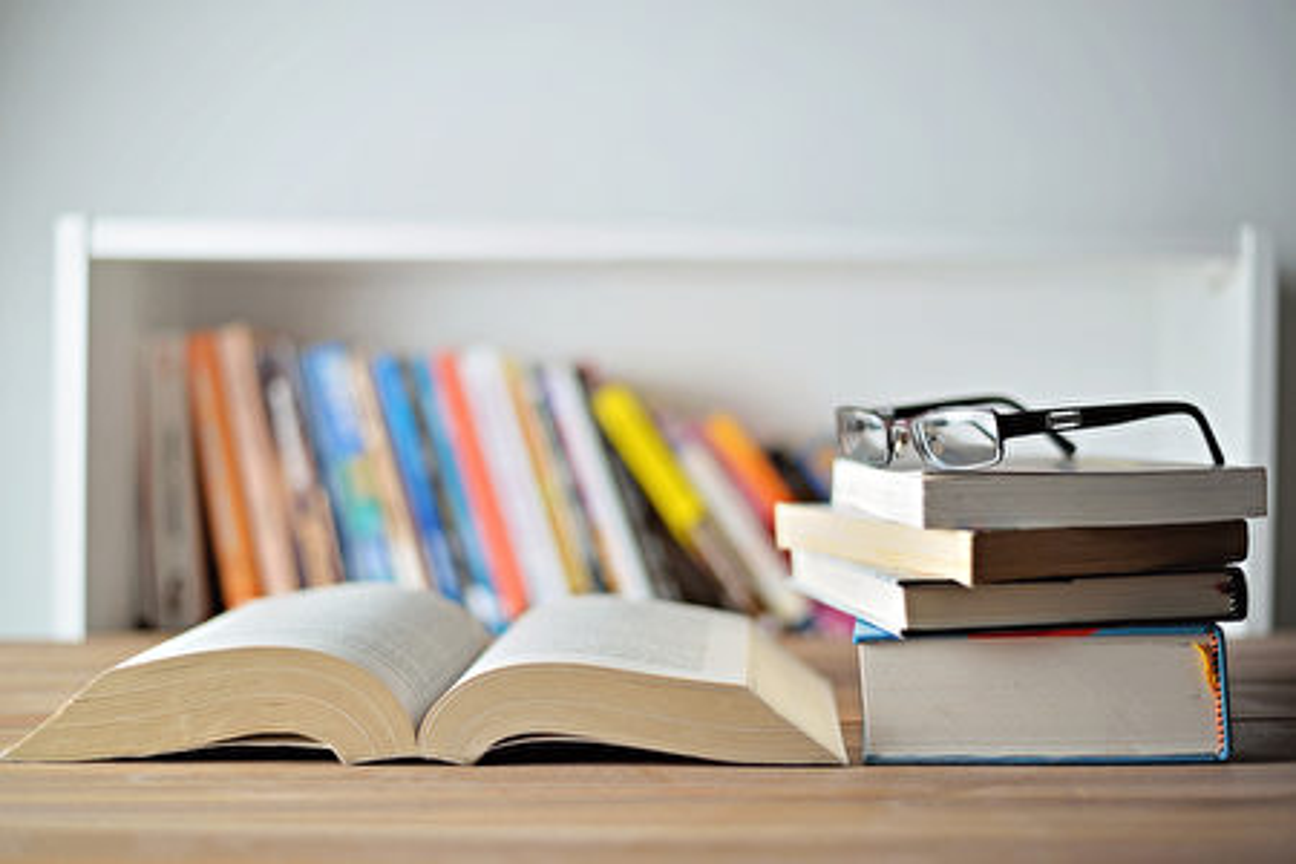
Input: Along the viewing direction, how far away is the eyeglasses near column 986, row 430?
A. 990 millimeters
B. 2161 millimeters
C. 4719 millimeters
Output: A. 990 millimeters
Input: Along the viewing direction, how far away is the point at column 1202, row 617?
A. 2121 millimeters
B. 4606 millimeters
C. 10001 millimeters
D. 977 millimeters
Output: D. 977 millimeters
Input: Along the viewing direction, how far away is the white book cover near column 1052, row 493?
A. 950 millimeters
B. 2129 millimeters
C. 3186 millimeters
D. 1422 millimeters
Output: A. 950 millimeters
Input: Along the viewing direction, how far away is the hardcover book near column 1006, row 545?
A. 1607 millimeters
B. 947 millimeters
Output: B. 947 millimeters
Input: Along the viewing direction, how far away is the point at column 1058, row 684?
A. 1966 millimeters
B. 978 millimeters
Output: B. 978 millimeters
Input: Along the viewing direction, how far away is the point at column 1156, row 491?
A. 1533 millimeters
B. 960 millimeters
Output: B. 960 millimeters
